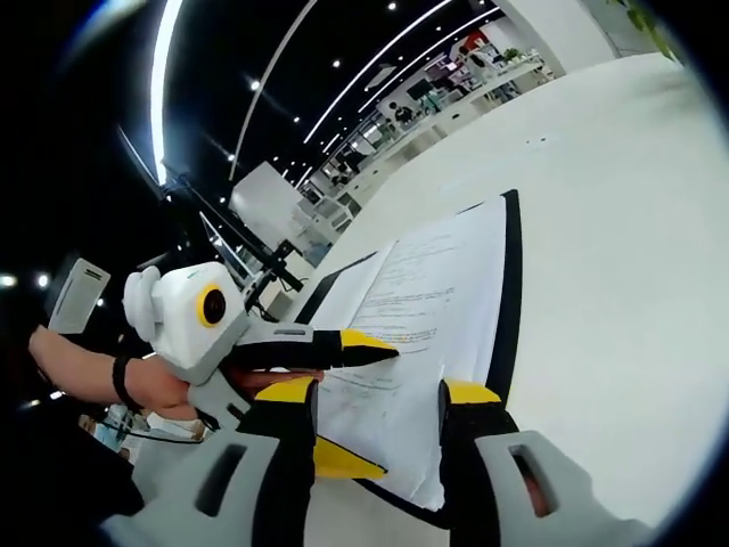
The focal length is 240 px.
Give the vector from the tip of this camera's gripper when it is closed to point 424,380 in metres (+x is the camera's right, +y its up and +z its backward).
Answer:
(0.030, -0.007, -0.026)

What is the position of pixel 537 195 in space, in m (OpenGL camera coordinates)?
(0.172, 0.088, -0.201)

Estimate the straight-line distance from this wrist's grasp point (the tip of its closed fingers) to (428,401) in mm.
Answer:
35

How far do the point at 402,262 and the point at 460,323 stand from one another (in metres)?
0.15

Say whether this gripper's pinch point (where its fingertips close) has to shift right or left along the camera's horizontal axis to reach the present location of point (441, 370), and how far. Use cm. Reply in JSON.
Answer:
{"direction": "right", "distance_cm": 4.1}

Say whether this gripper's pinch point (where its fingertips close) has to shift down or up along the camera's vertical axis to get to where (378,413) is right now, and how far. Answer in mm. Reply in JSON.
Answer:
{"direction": "down", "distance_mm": 36}

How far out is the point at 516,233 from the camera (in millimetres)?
192

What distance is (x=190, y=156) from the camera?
257.0cm

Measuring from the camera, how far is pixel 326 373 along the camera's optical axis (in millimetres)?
253

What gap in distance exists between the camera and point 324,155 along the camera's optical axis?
5.17 meters

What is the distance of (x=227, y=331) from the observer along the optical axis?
145 millimetres

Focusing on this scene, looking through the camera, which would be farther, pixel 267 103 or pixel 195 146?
pixel 267 103

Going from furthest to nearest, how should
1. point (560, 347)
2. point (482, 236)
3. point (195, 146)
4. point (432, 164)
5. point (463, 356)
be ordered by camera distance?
point (195, 146) → point (432, 164) → point (482, 236) → point (463, 356) → point (560, 347)

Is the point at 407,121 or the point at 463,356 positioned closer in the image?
the point at 463,356

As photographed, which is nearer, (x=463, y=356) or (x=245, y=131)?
(x=463, y=356)

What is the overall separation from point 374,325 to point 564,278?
0.616 ft

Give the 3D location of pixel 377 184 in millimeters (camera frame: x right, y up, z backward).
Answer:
(45, 1095, -2639)

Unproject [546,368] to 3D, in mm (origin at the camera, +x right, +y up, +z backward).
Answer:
(95, -50, -102)

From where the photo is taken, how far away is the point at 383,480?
0.11m

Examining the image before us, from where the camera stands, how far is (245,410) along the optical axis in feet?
0.39

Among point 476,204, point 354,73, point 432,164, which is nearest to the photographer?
point 476,204

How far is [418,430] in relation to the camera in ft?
0.40

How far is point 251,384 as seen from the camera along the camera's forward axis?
16.7cm

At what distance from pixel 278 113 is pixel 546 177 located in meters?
4.90

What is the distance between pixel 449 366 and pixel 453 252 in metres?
0.13

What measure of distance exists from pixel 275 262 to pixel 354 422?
2.189 feet

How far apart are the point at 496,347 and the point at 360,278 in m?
0.28
